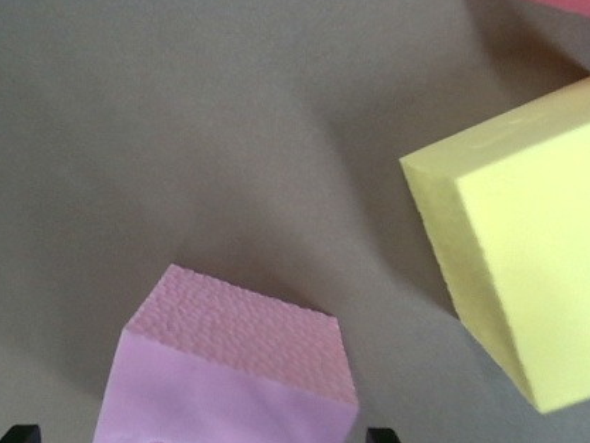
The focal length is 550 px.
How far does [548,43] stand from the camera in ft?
0.571

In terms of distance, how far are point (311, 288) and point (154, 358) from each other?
72 mm

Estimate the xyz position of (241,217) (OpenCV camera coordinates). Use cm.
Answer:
(-1.8, -0.1, 18.2)

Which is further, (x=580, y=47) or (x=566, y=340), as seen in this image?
(x=580, y=47)

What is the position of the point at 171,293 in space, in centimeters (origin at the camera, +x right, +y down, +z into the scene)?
(-3.7, 2.2, 16.1)

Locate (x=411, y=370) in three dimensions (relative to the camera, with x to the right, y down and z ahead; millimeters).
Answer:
(40, 52, 194)

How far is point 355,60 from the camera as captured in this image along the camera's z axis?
173 millimetres

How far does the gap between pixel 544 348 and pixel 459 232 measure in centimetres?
3.2

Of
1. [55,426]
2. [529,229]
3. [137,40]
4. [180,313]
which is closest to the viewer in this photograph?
[529,229]

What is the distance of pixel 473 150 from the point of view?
143 mm

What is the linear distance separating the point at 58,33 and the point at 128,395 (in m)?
0.115

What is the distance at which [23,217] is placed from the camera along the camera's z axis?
0.181 m

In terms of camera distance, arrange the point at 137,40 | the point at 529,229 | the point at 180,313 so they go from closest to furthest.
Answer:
1. the point at 529,229
2. the point at 180,313
3. the point at 137,40

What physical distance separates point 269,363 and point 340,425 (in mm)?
23

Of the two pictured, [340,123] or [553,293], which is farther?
[340,123]

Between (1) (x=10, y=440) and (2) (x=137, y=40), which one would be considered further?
(2) (x=137, y=40)

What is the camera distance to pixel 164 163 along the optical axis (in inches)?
7.01

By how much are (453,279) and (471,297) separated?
1.6 cm

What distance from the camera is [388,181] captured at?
181 millimetres

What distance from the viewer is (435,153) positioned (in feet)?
0.528

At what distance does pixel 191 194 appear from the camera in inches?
7.10

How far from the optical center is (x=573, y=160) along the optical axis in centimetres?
11.9
